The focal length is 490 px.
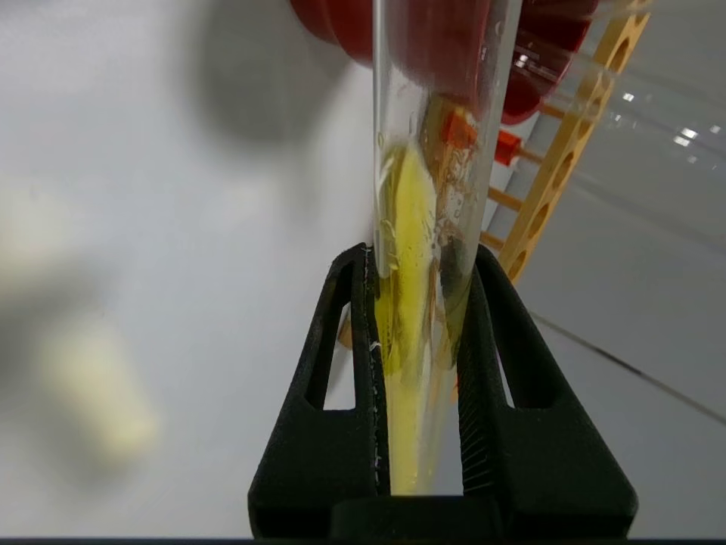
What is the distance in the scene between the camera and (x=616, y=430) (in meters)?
0.45

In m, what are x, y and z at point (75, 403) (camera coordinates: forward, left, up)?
(0.192, 0.112, -0.051)

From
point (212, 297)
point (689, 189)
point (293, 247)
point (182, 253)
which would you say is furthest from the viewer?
point (689, 189)

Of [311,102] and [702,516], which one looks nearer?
[311,102]

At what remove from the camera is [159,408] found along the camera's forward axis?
0.766 ft

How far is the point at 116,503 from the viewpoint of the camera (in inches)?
9.46

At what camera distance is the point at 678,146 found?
40.4cm

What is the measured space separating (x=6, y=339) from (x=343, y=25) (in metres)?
0.15

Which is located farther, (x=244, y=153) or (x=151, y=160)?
(x=244, y=153)

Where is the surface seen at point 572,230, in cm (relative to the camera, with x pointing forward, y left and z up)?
(45.7, -19.6, 3.9)

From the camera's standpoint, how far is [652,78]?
0.41 m

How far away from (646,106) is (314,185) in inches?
12.98

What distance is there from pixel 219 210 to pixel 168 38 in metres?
0.07

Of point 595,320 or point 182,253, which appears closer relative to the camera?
point 182,253

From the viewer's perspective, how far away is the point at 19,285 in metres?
0.15

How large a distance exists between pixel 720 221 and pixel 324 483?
0.44m

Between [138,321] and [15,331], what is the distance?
1.74 inches

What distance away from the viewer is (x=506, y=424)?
84 mm

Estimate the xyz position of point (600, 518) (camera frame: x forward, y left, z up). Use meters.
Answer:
(0.070, -0.035, -0.036)

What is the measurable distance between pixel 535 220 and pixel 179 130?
198 millimetres

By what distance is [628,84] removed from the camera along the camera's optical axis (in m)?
0.42

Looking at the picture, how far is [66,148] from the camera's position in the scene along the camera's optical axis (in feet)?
0.48

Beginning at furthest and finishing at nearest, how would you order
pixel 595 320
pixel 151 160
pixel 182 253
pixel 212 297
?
pixel 595 320 > pixel 212 297 > pixel 182 253 > pixel 151 160
